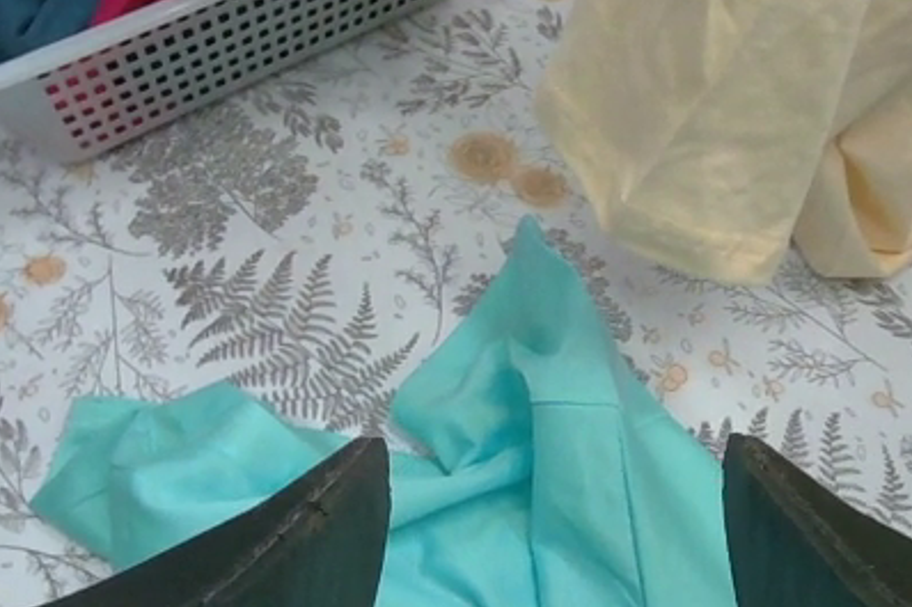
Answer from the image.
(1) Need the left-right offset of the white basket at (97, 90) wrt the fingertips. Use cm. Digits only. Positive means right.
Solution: -24.5
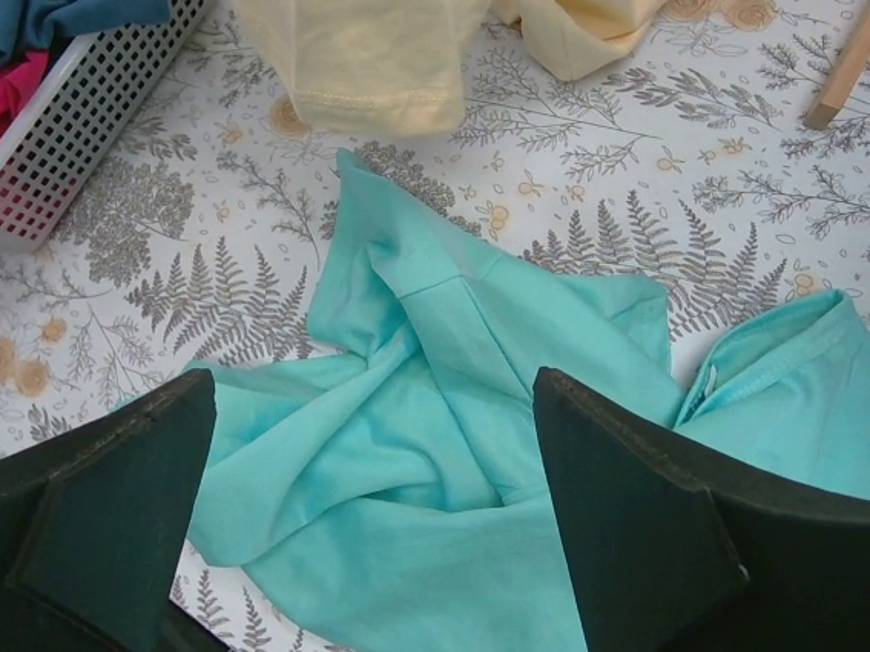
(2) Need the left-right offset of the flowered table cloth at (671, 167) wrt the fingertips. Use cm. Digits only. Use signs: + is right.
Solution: 18.7
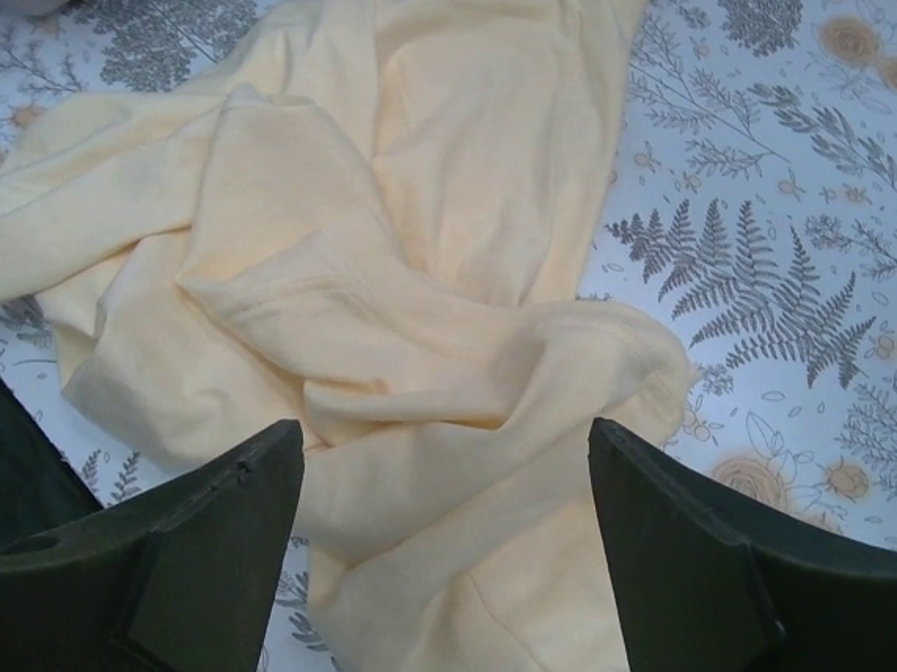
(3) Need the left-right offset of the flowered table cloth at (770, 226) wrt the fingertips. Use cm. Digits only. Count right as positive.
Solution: 18.8
